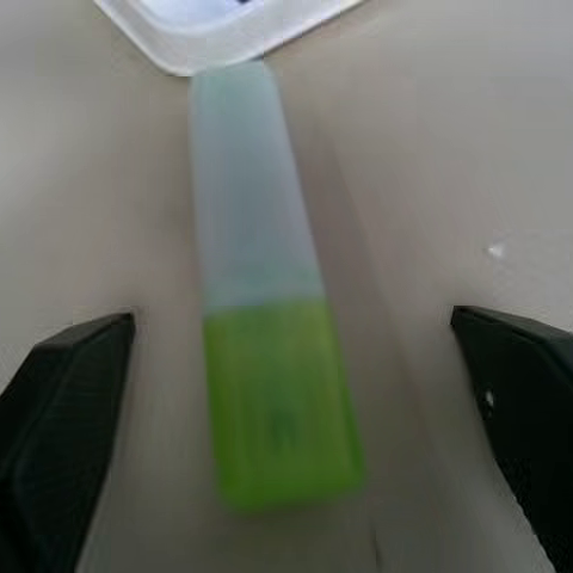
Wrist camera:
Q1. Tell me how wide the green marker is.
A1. around 25 millimeters

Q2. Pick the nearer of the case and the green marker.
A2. the green marker

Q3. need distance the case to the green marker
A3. around 88 millimeters

